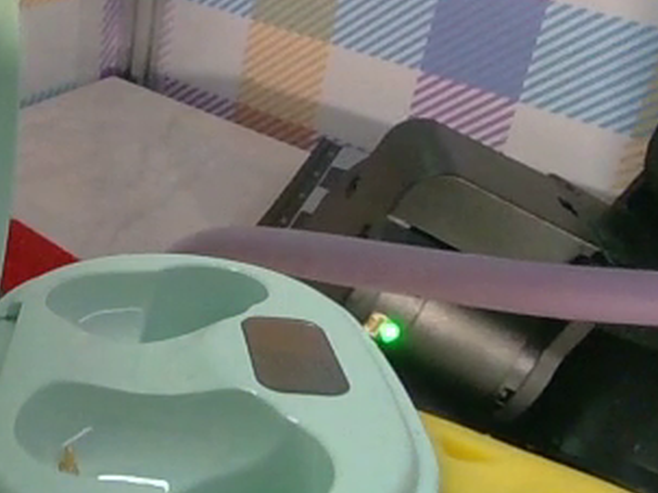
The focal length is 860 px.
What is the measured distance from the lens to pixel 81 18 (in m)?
0.79

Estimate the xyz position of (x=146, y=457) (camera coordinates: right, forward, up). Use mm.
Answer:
(-15, 71, -17)

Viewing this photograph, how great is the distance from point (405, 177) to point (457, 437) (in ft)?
0.46

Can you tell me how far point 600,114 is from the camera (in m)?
0.71

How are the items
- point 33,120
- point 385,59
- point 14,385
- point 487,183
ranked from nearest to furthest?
point 14,385, point 487,183, point 33,120, point 385,59

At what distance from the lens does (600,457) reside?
240mm

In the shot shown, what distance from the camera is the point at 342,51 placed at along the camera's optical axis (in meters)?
0.79

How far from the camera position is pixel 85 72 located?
823mm

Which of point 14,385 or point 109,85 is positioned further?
point 109,85

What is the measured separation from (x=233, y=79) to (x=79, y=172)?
10.20 inches

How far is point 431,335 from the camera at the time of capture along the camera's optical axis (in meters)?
0.22

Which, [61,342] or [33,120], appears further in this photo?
[33,120]

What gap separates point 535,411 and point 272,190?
0.45 m

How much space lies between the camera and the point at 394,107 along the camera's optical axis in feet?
2.58

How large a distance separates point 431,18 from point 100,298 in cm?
68.6

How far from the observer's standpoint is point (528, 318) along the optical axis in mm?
226

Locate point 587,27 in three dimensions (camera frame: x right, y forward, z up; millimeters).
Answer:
(200, 691, 172)
